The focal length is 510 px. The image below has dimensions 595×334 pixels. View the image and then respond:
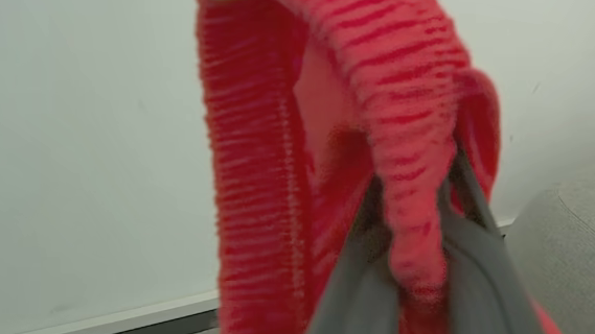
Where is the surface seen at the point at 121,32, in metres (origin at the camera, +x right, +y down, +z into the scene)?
(-0.188, -0.148, 0.592)

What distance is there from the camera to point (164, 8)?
589 mm

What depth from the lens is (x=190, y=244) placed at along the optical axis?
764 millimetres

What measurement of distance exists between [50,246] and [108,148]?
14.9 cm

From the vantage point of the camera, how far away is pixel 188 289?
2.643 ft

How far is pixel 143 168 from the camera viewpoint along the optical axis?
68.5 cm

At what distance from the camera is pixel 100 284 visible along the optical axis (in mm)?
758

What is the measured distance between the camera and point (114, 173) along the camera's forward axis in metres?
0.679

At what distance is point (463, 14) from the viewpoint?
665 millimetres

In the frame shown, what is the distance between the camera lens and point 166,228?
2.423ft

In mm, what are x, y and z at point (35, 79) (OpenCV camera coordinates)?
(-273, -95, 596)

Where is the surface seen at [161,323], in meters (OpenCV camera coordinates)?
(-0.188, 0.222, 0.812)

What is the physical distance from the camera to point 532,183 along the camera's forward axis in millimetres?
904

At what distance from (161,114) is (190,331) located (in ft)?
1.174
